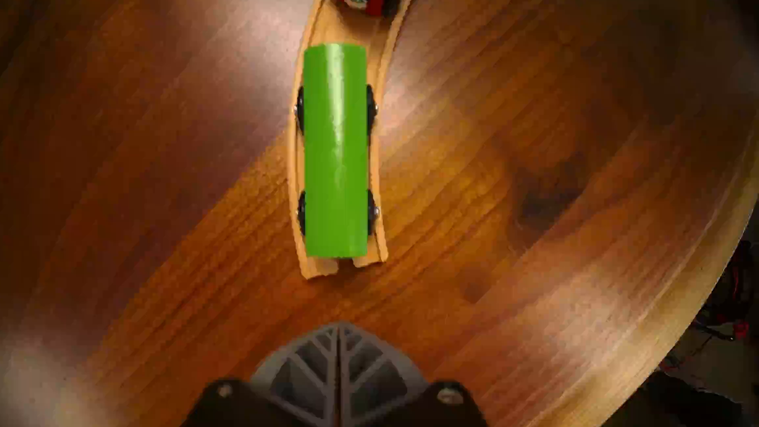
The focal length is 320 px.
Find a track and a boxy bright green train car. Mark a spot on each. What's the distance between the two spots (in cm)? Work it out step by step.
Track: pixel (331, 22), depth ≈ 13.1 cm
Boxy bright green train car: pixel (334, 108), depth ≈ 10.2 cm
Difference in the image plane ≈ 5.3 cm
Depth difference = 13.1 - 10.2 = 2.9 cm
Straight-line distance = sqrt(difference in the image plane^2 + depth difference^2) = sqrt(5.3^2 + 2.9^2) = 6.0 cm
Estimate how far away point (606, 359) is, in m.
0.161
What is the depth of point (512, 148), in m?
0.148
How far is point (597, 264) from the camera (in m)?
0.154
